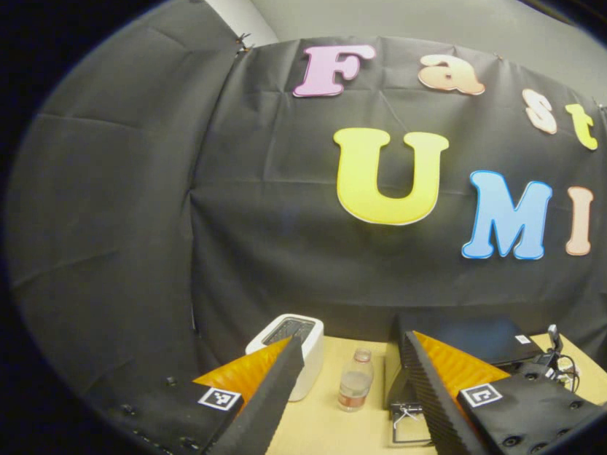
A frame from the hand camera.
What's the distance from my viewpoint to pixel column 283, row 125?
716 mm
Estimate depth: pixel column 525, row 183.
500 mm
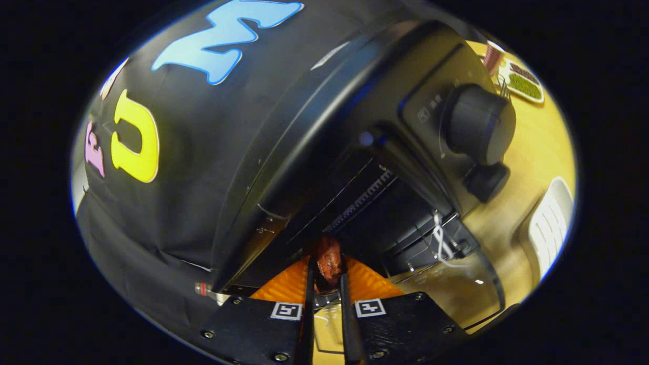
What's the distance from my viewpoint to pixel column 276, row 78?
281 mm
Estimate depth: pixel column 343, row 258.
116 mm
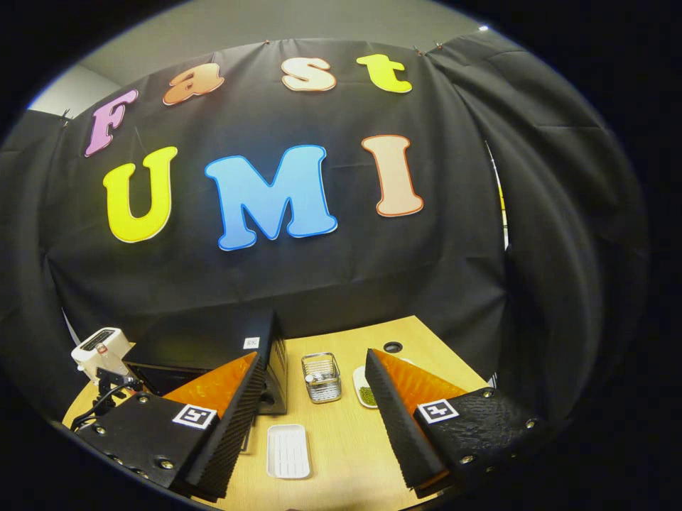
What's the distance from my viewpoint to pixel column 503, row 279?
687 mm
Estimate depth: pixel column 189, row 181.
516 mm
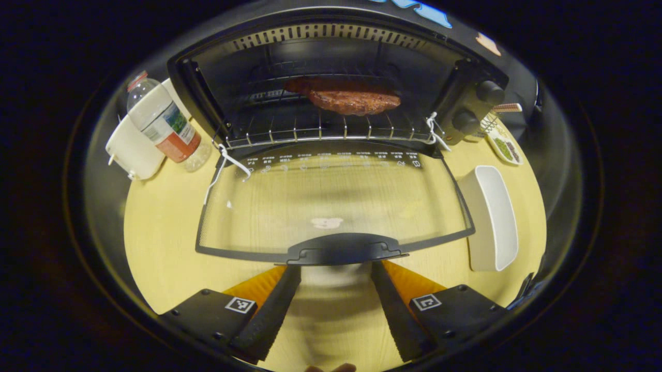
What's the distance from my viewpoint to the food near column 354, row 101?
141 mm
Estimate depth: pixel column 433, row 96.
132 mm
